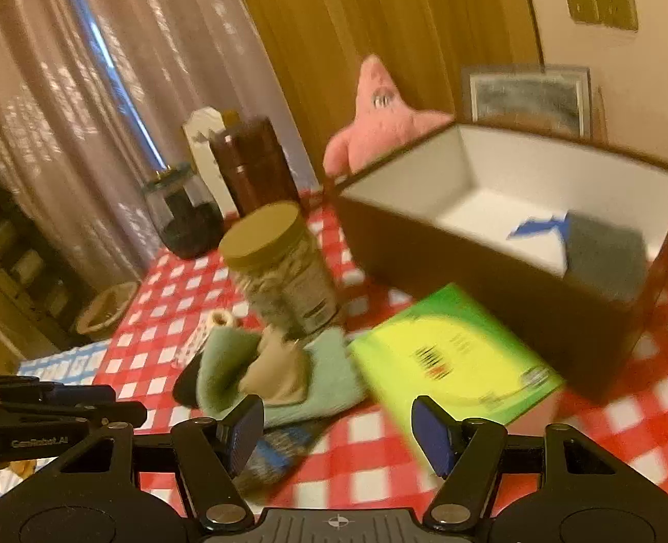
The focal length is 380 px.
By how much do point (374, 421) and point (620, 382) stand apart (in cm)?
22.5

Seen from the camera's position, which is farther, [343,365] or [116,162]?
[116,162]

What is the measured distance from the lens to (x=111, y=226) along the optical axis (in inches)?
70.78

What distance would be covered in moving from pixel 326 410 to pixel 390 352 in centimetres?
9.8

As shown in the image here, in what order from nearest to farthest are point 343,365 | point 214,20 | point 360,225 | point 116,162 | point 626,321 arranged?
point 626,321 → point 343,365 → point 360,225 → point 214,20 → point 116,162

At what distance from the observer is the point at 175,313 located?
566mm

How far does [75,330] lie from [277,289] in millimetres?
2208

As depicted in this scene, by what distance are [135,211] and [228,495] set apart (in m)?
1.982

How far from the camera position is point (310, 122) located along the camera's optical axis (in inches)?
27.61

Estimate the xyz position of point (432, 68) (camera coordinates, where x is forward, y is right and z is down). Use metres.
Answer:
(0.628, 0.180, -0.382)

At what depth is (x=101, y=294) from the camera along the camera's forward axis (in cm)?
203.8

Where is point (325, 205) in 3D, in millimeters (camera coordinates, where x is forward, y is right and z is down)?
(691, -16, -121)

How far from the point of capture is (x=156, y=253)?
1.906m

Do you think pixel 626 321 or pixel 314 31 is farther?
pixel 314 31

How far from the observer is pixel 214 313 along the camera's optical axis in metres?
0.506

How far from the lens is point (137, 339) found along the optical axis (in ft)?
1.789

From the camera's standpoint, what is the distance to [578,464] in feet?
0.221

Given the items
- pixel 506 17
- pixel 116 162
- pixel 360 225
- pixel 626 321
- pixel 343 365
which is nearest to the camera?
pixel 626 321

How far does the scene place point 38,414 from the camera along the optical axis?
0.153 meters

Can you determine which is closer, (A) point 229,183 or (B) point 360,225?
(B) point 360,225

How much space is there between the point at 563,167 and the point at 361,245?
27.6cm

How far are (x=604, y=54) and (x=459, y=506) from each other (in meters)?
0.622

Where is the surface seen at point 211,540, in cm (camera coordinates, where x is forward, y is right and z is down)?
(4.6, -1.9, 4.0)
